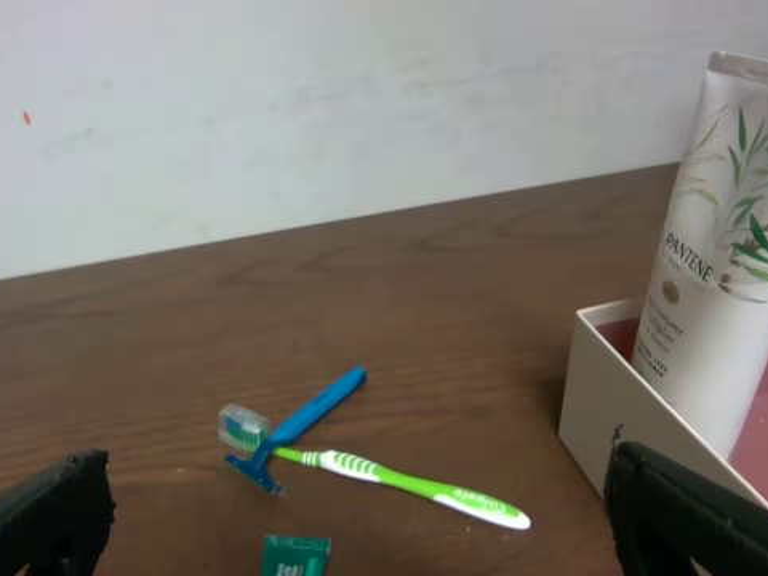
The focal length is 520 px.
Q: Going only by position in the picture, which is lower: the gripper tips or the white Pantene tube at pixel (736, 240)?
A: The gripper tips
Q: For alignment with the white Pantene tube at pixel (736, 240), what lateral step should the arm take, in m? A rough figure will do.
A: Right by 0.14 m
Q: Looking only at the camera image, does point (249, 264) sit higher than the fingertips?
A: Yes
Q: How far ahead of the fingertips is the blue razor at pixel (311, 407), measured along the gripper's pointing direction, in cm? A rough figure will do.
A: About 20 cm
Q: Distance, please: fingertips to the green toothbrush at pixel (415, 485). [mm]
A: About 211 mm
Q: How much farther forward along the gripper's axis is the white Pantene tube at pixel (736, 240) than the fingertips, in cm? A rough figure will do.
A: About 10 cm
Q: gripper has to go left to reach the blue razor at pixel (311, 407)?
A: Yes
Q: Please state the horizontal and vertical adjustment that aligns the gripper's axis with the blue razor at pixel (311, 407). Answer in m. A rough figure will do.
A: Left by 0.02 m and down by 0.15 m
